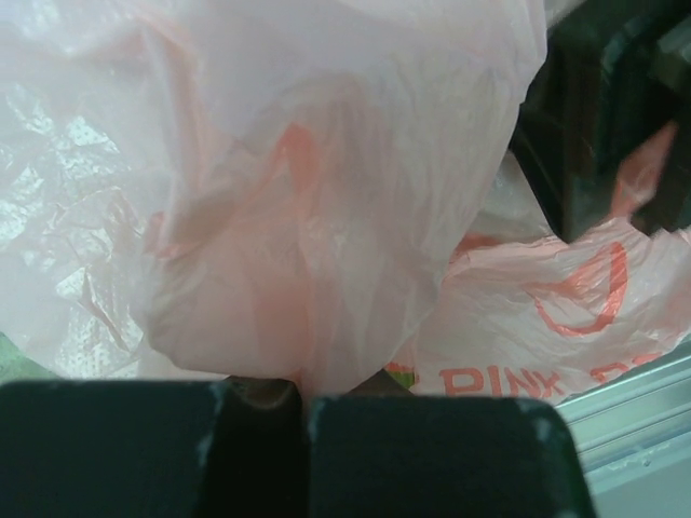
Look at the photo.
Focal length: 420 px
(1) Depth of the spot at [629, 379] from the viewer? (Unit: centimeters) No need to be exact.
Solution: 28 cm
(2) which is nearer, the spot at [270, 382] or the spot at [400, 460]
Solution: the spot at [400, 460]
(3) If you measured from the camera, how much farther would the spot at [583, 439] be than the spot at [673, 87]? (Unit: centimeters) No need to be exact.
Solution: 20 cm
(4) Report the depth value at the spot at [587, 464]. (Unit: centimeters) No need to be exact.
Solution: 30 cm
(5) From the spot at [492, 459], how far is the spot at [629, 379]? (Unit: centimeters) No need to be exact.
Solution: 32 cm
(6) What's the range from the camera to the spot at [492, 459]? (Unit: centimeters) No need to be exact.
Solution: 3 cm
